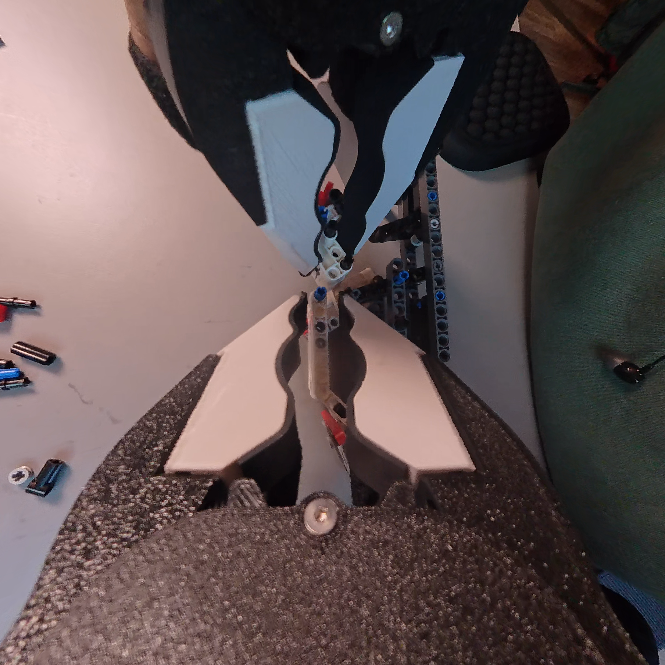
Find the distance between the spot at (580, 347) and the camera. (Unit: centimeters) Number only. 22.3
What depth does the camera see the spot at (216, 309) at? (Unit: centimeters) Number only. 18.5
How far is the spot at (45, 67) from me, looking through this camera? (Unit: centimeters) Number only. 17.4
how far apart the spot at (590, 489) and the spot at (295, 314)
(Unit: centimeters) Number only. 25.1
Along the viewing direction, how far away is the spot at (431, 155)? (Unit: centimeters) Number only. 11.4
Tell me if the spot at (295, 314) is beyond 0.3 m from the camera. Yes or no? No
